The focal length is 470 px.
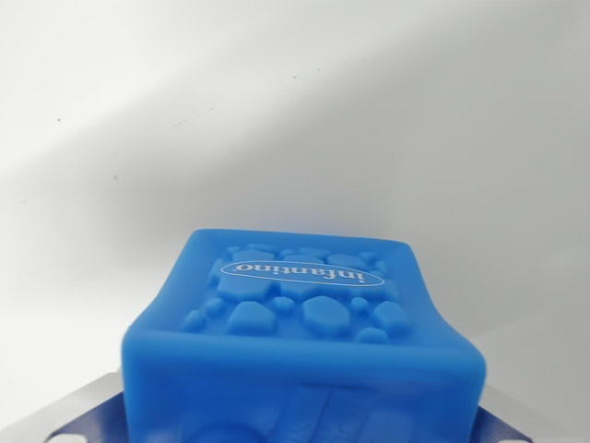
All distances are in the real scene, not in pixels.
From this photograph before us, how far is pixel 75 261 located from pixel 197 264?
58 mm

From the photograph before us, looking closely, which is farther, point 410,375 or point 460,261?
point 460,261

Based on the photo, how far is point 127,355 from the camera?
72mm

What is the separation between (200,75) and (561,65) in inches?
3.54

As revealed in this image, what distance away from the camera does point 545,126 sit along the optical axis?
12.1 centimetres

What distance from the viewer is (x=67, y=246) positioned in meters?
0.132

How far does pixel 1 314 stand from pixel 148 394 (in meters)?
0.092

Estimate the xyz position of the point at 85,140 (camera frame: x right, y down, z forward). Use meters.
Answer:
(-0.057, -0.022, 0.123)

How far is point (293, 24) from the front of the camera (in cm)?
11.4

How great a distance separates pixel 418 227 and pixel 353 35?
0.174 feet

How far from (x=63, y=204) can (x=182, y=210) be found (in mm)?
33

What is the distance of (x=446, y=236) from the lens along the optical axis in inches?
5.13

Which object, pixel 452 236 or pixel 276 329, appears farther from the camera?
pixel 452 236

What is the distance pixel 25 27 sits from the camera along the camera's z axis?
0.377 feet

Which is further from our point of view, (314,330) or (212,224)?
(212,224)

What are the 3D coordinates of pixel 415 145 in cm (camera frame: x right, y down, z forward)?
(3.0, -2.0, 12.3)

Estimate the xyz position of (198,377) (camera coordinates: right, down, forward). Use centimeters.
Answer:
(-1.6, 2.4, 7.2)

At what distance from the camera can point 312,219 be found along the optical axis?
0.424ft

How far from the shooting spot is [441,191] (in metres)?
0.126

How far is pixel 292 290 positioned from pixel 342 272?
14 millimetres

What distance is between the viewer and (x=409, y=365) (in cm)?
7.3
